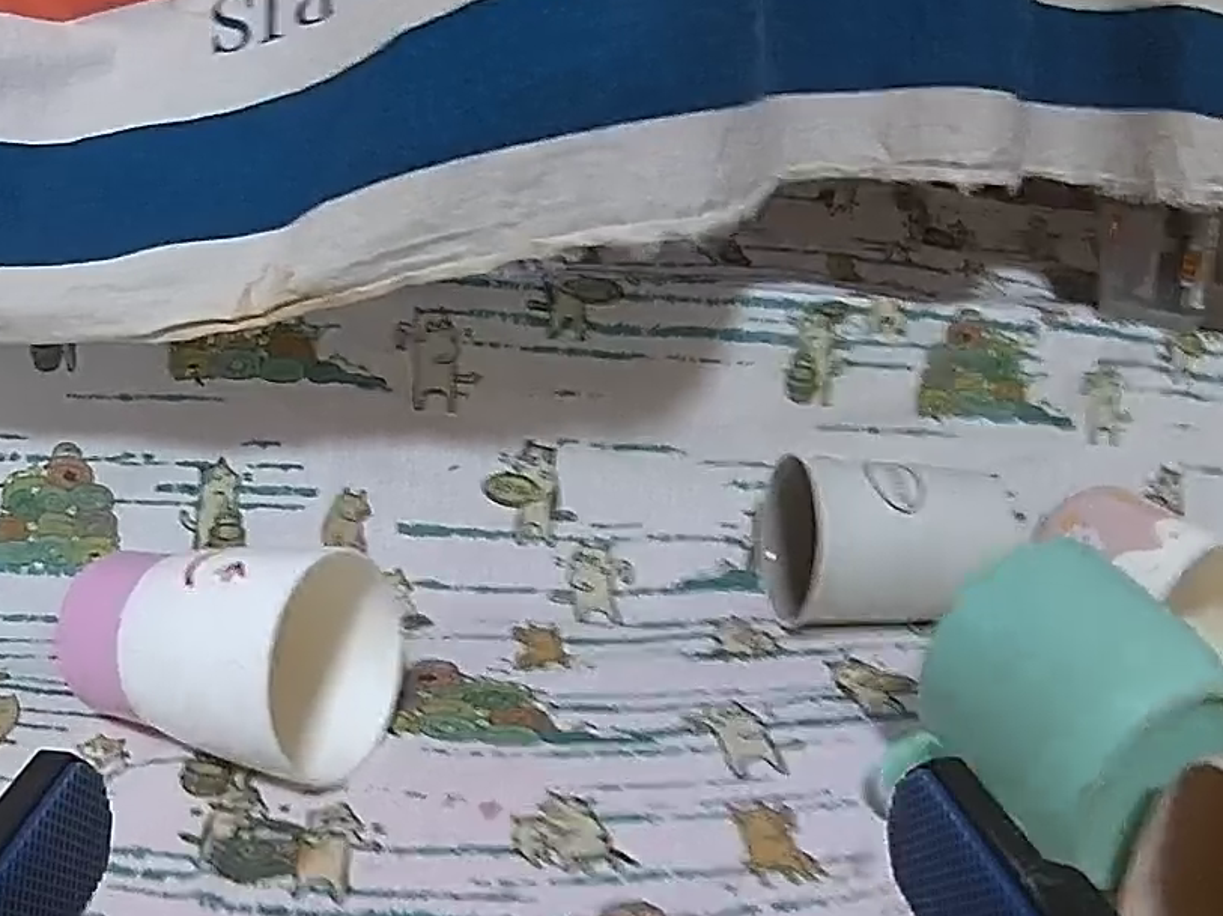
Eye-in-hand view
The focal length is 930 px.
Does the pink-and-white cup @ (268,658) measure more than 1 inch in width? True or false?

True.

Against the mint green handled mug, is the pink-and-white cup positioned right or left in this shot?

left

